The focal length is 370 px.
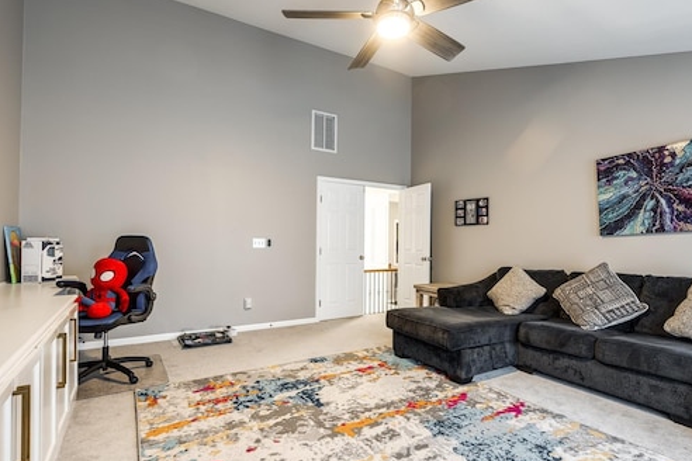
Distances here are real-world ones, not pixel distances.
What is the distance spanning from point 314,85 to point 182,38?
1671mm

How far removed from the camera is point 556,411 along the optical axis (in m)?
2.50

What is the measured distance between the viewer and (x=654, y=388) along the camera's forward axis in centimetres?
244

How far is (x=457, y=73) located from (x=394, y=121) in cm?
113

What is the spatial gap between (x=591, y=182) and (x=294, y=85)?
368 cm

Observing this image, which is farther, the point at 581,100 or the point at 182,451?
the point at 581,100

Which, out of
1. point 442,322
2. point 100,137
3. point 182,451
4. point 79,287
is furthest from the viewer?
point 100,137

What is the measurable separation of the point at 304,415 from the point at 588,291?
8.53ft

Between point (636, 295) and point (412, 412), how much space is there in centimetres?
223

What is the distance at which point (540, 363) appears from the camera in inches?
122

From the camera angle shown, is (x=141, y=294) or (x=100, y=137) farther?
(x=100, y=137)

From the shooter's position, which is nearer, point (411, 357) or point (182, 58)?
point (411, 357)

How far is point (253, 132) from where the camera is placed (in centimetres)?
464

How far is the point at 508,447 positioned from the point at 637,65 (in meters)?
3.66

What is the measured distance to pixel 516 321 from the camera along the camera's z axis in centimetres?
332

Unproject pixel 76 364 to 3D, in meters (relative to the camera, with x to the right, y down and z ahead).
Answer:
(-1.84, 0.92, 2.51)

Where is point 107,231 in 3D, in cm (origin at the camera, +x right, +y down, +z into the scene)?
(-244, 1, 379)

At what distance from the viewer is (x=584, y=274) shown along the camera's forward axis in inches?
134

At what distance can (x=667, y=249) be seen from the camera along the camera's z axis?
3.31 metres

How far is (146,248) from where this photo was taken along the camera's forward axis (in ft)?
10.5

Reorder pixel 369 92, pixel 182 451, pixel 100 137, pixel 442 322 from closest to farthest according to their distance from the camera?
pixel 182 451, pixel 442 322, pixel 100 137, pixel 369 92

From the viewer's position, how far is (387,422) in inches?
90.6

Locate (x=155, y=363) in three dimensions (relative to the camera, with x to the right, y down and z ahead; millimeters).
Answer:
(-1711, 1197, 3304)
